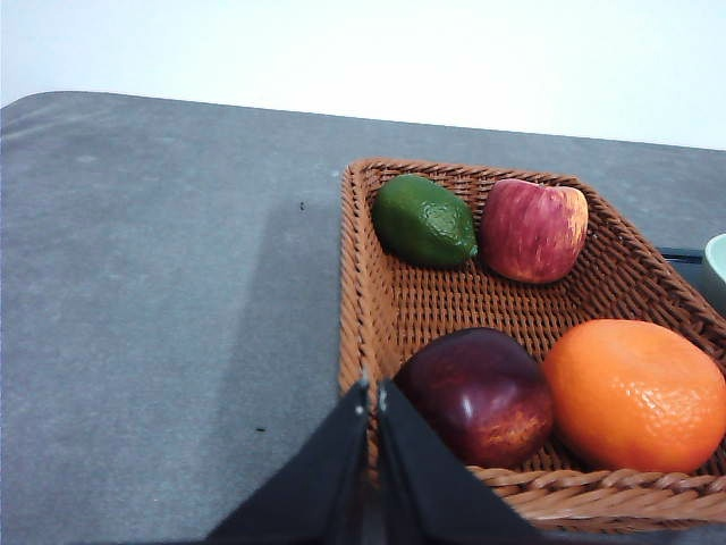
With only the camera's flash as light, would the apple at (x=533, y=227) receive more flash light than the orange at (x=639, y=396)?
=> no
Moving the apple away from the photo's centre by pulling: which side is the puller on, right or left?
=> right
Trimming the image from the bottom edge upward, which of the orange at (x=639, y=396) or the apple stays visible longer?
=> the apple
In top-left-origin pixel coordinates, would checking whether the y of the apple is below the y of the orange at (x=639, y=396) numerically return true?
=> yes
